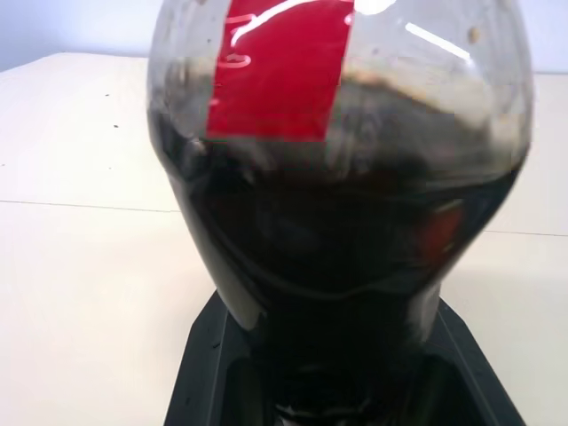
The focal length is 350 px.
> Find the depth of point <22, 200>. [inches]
That's 7.9 in.
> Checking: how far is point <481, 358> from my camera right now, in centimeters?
I'd estimate 6.3 cm.
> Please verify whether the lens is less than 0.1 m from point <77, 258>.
No.
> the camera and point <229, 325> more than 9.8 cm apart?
No.
